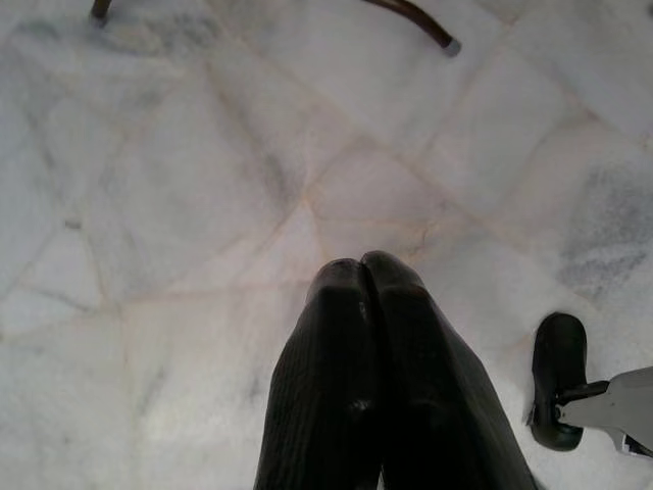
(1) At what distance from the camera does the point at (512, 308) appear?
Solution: 632 mm.
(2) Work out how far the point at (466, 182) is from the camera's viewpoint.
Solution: 654 mm.
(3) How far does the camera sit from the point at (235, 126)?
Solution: 693 mm.
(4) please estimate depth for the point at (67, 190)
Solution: 709 mm.
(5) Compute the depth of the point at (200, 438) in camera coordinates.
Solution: 643 mm.
